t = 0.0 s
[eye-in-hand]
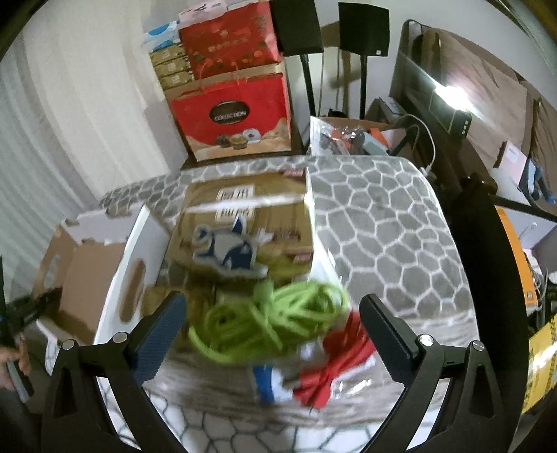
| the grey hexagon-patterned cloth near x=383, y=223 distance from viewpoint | 8.6 in |
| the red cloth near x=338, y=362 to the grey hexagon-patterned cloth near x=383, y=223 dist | 6.2 in |
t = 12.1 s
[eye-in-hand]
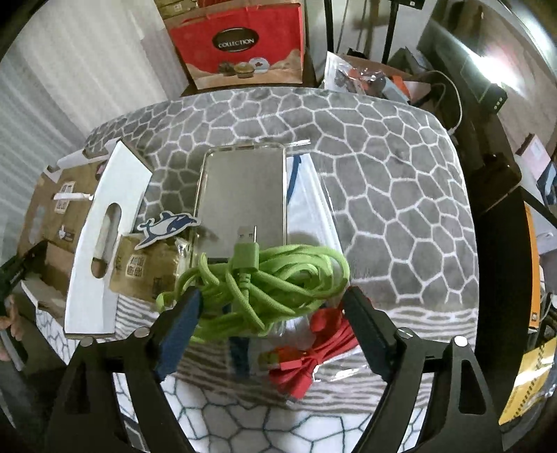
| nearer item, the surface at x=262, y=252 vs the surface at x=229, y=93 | The surface at x=262, y=252 |
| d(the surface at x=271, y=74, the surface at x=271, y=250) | 21.8 in |
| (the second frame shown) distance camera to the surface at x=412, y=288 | 5.5 in |
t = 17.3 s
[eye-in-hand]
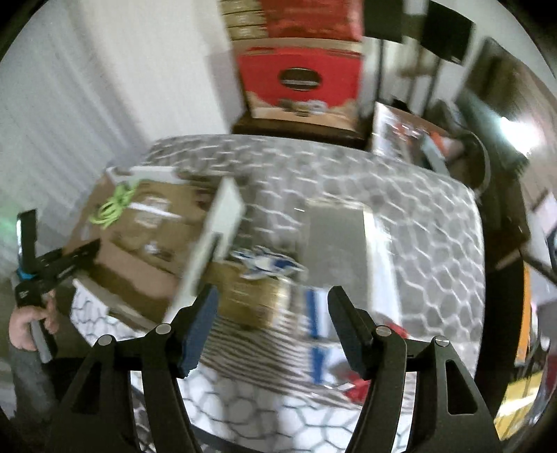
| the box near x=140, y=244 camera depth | 7.7 in |
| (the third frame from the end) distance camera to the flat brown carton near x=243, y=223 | 7.0 in |
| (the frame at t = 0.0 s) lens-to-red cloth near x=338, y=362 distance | 4.9 in |
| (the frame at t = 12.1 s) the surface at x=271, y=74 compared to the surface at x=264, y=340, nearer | The surface at x=264, y=340 |
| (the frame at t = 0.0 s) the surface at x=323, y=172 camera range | 11.0 in |
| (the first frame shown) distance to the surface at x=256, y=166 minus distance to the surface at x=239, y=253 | 5.6 in |
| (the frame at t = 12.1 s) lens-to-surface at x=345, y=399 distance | 4.6 in |
